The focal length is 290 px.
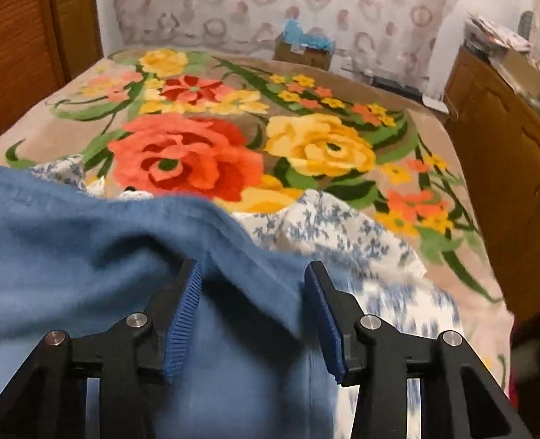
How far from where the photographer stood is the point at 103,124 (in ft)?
2.231

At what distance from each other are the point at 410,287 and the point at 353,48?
170.8 cm

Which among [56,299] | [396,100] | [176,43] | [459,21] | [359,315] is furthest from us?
[176,43]

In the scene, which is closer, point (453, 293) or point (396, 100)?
point (453, 293)

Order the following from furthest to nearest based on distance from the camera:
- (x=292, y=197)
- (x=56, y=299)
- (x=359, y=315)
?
(x=292, y=197) > (x=56, y=299) > (x=359, y=315)

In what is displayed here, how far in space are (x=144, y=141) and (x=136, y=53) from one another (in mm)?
636

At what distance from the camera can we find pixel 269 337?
132 millimetres

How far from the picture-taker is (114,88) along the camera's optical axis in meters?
0.797

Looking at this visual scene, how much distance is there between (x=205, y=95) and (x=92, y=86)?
42.2 centimetres

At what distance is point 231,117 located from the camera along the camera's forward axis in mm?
775

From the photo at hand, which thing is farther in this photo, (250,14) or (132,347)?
(250,14)

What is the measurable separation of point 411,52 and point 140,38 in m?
1.816

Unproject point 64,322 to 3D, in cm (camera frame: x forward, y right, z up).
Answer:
(11.8, -10.9, -5.9)

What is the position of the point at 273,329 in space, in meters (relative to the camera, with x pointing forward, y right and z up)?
(0.133, 0.002, -0.054)

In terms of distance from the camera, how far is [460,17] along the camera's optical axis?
1.132 m

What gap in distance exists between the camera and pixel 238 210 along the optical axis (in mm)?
574

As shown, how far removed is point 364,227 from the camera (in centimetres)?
53.4

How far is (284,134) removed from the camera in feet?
2.470

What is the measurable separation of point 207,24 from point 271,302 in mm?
1881

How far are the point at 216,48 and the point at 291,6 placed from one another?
1.862 ft

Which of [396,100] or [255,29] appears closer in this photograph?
[396,100]

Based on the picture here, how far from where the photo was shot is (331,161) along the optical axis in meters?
0.705

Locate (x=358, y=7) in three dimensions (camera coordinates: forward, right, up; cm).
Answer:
(126.2, 54.4, 120.3)
